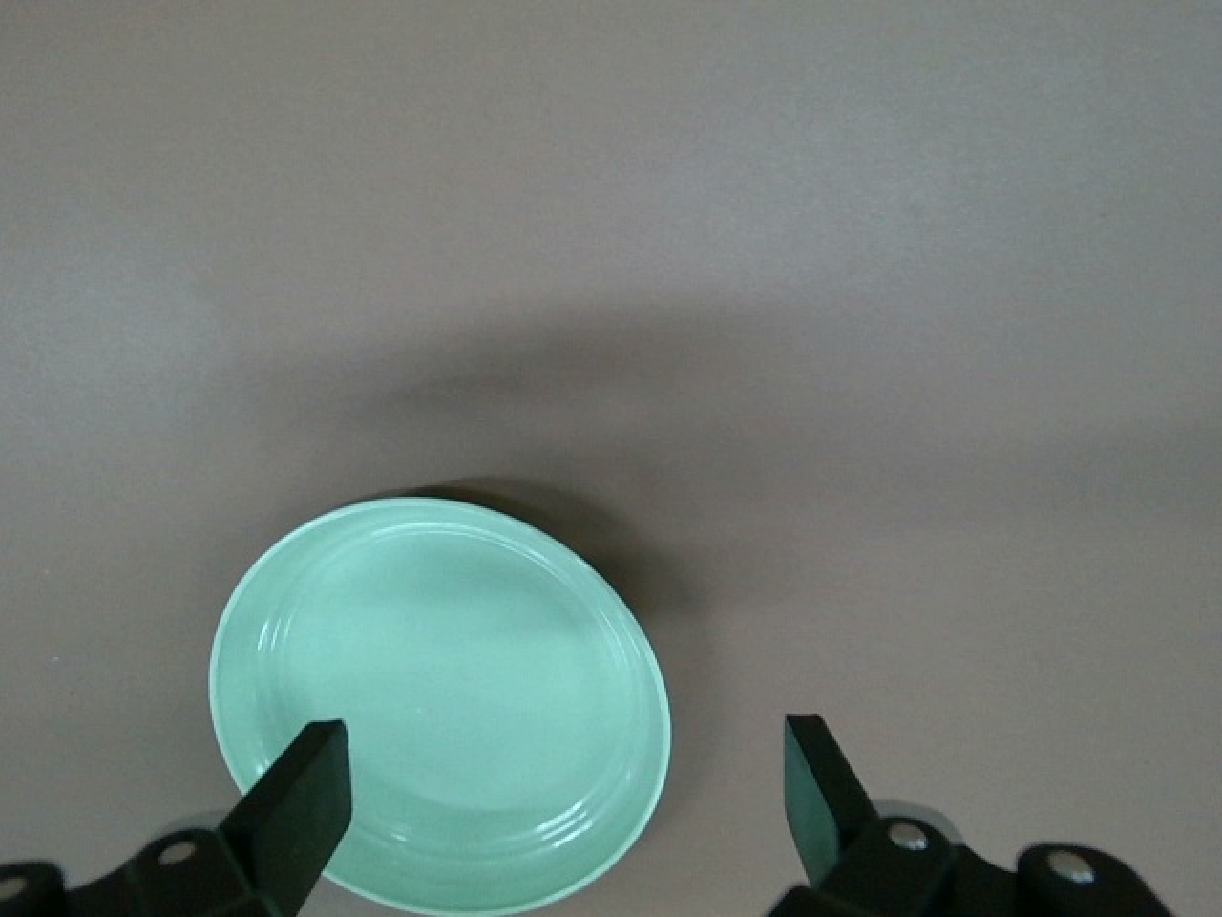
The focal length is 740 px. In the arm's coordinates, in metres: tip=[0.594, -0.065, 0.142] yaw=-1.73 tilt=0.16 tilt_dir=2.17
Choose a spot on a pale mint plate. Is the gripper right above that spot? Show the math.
Pale mint plate: pixel (489, 677)
Going straight down, the gripper lands at: (627, 525)
Offset right in the image ≈ -0.061 m
Offset up in the image ≈ -0.072 m
Image right, in the arm's axes = (cos(yaw), sin(yaw)) = (cos(-1.73), sin(-1.73)) = (-0.159, -0.987)
Image up, in the arm's axes = (-sin(yaw), cos(yaw)) = (0.987, -0.159)
Move = offset right × image right + offset up × image up = -0.061 × (-0.159, -0.987) + (-0.072) × (0.987, -0.159) = (-0.061, 0.072) m
New position = tip + move = (0.594, -0.065) + (-0.061, 0.072) = (0.533, 0.007) m
Length of the move = √((-0.061)² + 0.072²) = 0.094 m
Lined up (within 0.02 m)? 0.094 ≥ 0.02, so no
